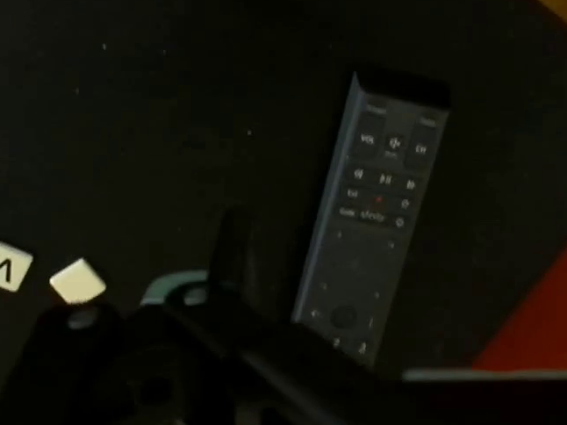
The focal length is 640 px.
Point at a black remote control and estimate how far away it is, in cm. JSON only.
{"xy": [391, 129], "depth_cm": 29.3}
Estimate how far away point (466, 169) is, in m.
0.32
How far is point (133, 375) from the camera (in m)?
0.11
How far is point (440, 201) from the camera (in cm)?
32.7
